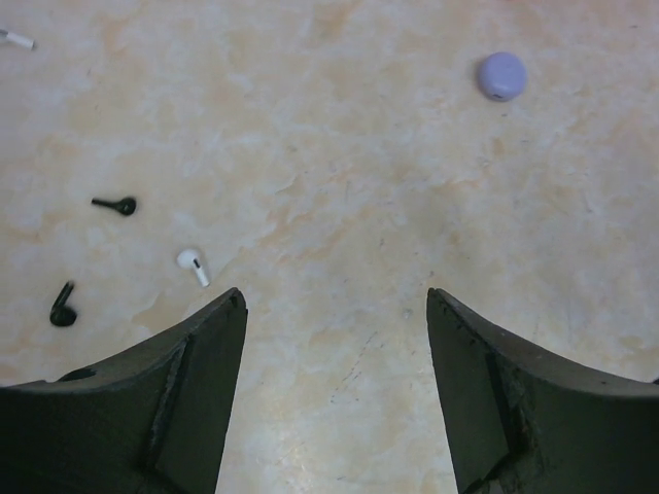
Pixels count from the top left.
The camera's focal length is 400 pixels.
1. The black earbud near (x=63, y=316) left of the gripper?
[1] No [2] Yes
[2] Yes
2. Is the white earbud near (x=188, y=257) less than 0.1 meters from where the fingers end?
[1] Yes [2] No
[2] No
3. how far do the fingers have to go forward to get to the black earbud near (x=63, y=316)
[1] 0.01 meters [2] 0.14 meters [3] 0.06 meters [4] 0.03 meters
[3] 0.06 meters
